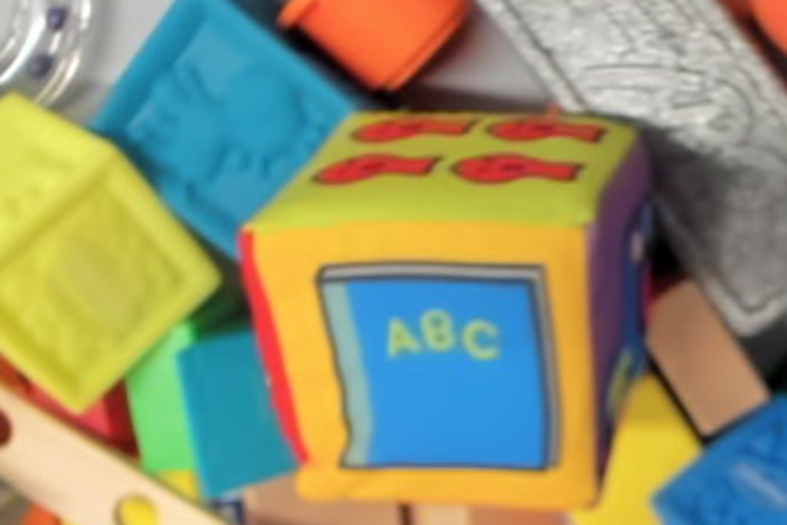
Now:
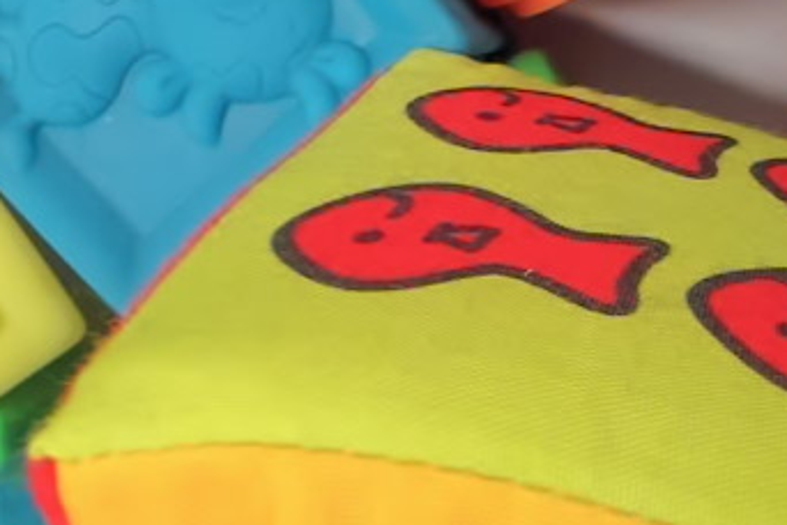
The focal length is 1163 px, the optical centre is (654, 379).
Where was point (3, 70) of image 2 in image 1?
[172, 163]
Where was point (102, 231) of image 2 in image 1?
[224, 223]
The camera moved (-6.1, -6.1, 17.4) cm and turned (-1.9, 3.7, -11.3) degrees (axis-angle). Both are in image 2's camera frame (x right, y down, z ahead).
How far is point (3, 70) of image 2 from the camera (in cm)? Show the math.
In image 1: (172, 163)
Lens distortion: small
With the camera's turn undone = (172, 163) rotated by (1.9, -3.7, 11.3) degrees = (136, 15)
Parallax in x = 136 − 3 = 133 px
Pixels from centre = 136 − 654 = -518 px
Depth = (focal length × move right − pixels from centre × move ahead) ÷ parallax = (1163 × (-6.1) − (-518) × 17.4) ÷ 133 = (-7094.3 − (-9013.2)) ÷ 133 = 1918.9 ÷ 133 = 14.4 cm
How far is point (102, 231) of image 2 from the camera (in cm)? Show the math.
In image 1: (224, 223)
Lens distortion: small
With the camera's turn undone = (224, 223) rotated by (1.9, -3.7, 11.3) degrees = (178, 88)
Parallax in y = 88 − 231 = -143 px
Pixels from centre = 88 − 379 = -291 px
Depth = (focal length × move down − pixels from centre × move ahead) ÷ parallax = (1163 × (-6.1) − (-291) × 17.4) ÷ (-143) = (-7094.3 − (-5063.4)) ÷ (-143) = -2030.9 ÷ (-143) = 14.2 cm
